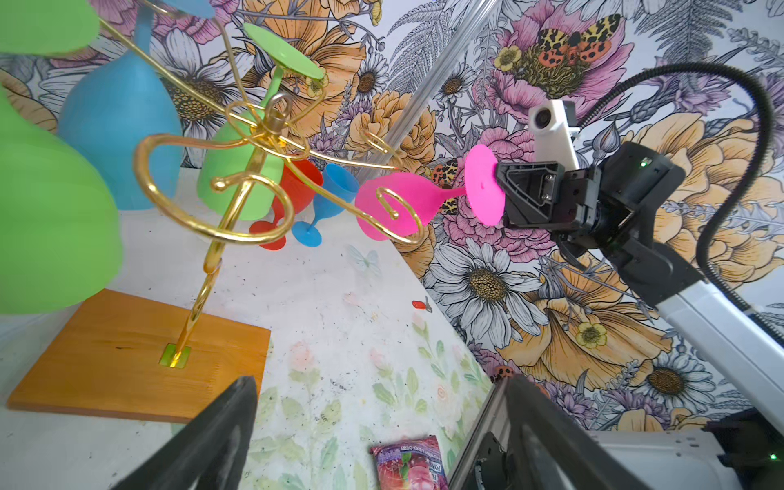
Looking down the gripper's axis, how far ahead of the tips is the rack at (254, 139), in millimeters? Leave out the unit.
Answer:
127
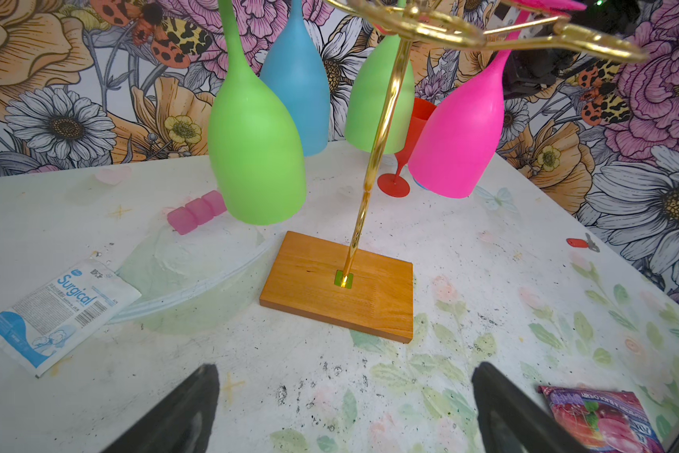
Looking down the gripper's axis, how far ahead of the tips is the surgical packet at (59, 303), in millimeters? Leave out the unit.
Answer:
189
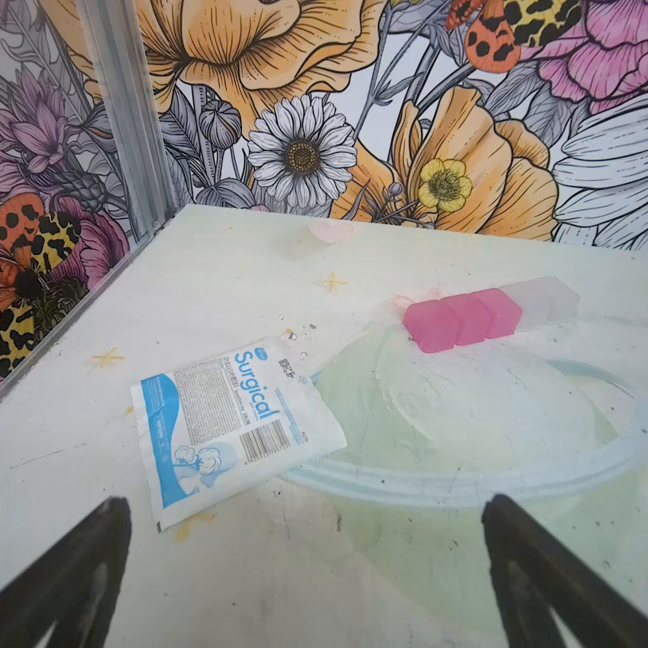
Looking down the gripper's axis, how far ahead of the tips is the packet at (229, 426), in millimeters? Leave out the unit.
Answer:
107
